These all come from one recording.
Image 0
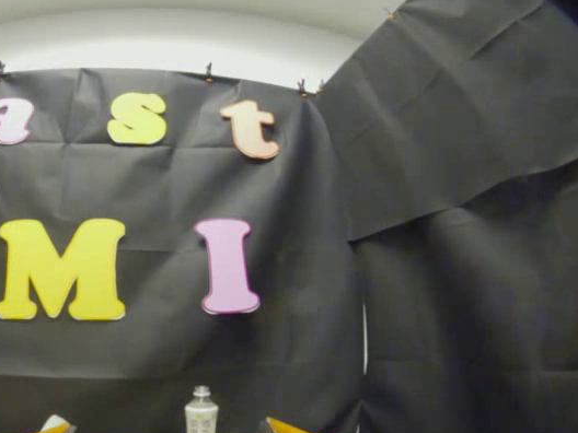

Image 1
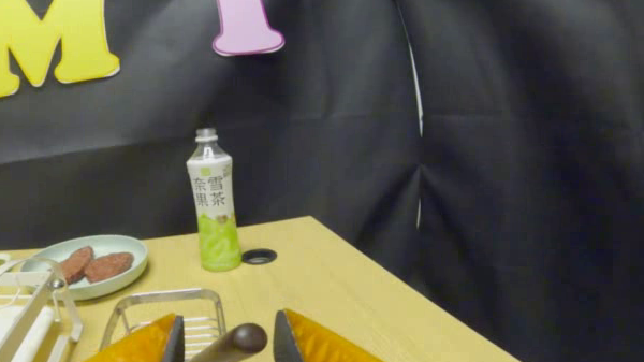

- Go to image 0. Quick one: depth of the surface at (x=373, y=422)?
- 0.83 metres
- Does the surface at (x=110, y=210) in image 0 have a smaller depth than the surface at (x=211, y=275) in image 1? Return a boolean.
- false
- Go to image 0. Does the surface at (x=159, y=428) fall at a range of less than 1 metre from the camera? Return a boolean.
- true
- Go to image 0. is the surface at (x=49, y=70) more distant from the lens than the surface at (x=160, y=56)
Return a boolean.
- false
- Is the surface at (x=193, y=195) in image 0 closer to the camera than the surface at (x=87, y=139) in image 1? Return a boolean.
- false
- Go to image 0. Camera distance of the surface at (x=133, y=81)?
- 1.16 metres
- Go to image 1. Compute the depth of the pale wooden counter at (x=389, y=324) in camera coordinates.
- 0.32 metres
